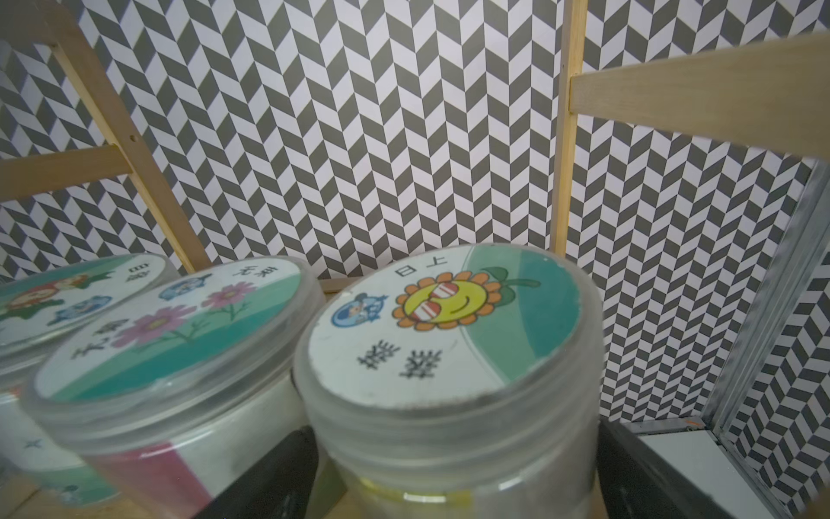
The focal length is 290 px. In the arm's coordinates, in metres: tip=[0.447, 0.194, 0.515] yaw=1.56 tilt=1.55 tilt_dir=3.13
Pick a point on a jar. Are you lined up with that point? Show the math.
Jar: pixel (448, 360)
Going straight down, the gripper lands at: (436, 436)
Gap right in the image ≈ 0.008 m
Gap up in the image ≈ -0.010 m, ignoring height (the point only appears above the landing spot because of the viewpoint)
Image right, in the arm's axes = (cos(yaw), sin(yaw)) = (cos(1.56), sin(1.56)) = (0.011, 1.000)
Image up, in the arm's axes = (-sin(yaw), cos(yaw)) = (-1.000, 0.011)
Move = gap right · image right + gap up · image up = 0.008 · (0.011, 1.000) + (-0.010) · (-1.000, 0.011) = (0.010, 0.008) m
Goal = tip + move = (0.447, 0.194) + (0.010, 0.008) = (0.457, 0.202) m
Distance to move = √(0.010² + 0.008²) = 0.013 m
Lined up (within 0.02 m)? 0.013 < 0.02, so yes
